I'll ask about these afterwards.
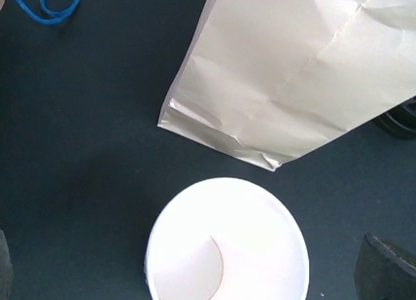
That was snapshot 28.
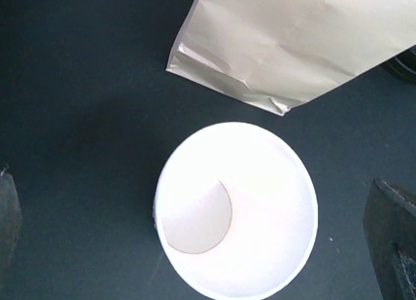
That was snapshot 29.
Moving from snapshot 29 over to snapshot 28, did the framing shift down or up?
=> Up
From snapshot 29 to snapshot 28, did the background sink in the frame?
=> Yes
